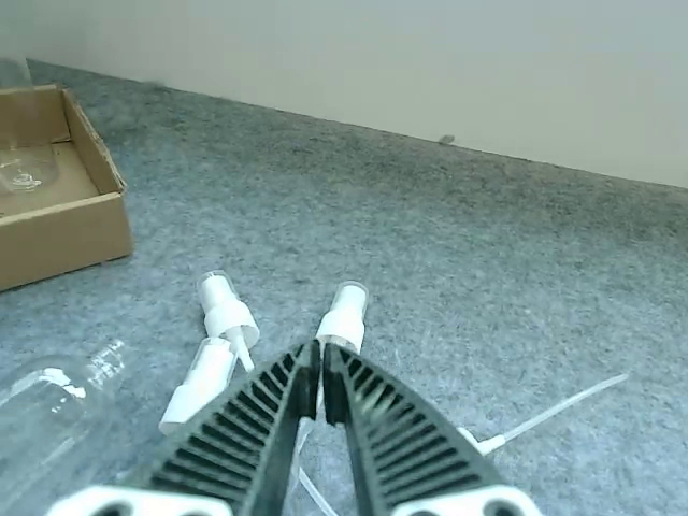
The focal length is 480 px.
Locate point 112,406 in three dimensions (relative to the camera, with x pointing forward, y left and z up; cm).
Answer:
(20.7, 10.4, -6.3)

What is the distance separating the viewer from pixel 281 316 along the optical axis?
0.843 feet

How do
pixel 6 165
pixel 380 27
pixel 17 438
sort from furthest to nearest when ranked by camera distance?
1. pixel 380 27
2. pixel 6 165
3. pixel 17 438

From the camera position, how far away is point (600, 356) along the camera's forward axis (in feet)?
0.86

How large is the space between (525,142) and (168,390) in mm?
344

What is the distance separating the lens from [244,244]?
11.70 inches

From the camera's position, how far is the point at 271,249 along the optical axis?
0.30 meters

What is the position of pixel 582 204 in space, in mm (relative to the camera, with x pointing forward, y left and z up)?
(377, -176, 42)

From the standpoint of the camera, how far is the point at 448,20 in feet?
1.21

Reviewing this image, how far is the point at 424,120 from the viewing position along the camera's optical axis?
422mm

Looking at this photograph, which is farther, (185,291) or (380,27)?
(380,27)

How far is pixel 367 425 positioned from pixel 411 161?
0.32 metres

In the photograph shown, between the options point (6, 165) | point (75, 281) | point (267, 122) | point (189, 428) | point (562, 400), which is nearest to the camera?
point (189, 428)

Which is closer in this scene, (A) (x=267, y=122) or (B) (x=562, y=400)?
(B) (x=562, y=400)

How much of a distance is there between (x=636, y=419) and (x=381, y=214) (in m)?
0.19

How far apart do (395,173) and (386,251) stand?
95 mm

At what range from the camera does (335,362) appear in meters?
0.12

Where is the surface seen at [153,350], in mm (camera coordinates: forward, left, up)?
(231, 97, -44)

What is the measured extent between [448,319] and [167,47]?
0.34m

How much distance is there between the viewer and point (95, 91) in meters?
0.42

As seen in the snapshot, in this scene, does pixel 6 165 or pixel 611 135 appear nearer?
pixel 6 165

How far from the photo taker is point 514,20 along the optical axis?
361 millimetres

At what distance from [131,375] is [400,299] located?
0.14 meters
